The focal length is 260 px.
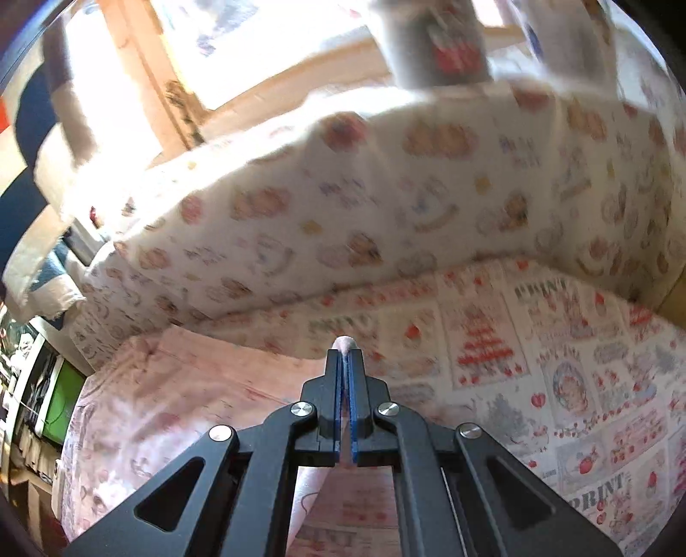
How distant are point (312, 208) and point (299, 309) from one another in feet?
0.33

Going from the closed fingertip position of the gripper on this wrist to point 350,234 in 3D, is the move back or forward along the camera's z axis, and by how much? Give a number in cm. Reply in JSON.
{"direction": "forward", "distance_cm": 6.9}

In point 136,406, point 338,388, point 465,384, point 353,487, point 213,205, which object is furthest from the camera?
point 136,406

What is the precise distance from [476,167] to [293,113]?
6.05 inches

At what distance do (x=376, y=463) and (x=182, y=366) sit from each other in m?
0.25

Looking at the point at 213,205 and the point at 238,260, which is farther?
the point at 238,260

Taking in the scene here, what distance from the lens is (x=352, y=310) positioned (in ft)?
0.73

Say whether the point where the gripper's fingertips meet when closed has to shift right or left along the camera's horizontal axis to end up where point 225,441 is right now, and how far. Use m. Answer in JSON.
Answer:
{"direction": "left", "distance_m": 0.033}

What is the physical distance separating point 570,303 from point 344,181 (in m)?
0.20

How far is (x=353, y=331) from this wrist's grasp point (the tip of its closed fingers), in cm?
7.8

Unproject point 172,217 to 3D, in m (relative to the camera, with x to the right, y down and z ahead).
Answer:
(-0.147, -0.062, 0.188)

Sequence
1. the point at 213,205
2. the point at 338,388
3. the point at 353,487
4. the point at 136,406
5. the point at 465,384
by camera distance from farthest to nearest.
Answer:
the point at 136,406, the point at 213,205, the point at 465,384, the point at 353,487, the point at 338,388

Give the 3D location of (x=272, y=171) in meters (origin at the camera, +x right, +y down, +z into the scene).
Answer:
(-0.049, -0.080, 0.164)

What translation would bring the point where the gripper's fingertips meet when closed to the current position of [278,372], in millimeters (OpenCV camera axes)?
(-53, 32, 73)

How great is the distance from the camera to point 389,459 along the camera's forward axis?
6.3 cm

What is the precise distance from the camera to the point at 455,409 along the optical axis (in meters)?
0.14

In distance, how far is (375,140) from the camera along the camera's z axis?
14.6 cm

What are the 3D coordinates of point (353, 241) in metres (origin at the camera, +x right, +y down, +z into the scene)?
(0.008, -0.036, 0.203)

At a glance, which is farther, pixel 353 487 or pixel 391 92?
pixel 391 92

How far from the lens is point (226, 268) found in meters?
0.23

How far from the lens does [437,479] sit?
0.151ft

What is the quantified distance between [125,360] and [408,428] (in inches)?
17.04

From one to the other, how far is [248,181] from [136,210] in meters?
0.18

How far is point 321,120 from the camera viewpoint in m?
0.14

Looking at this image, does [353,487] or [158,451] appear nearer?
[353,487]

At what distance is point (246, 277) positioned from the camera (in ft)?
0.77

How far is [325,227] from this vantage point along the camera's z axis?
0.641 feet
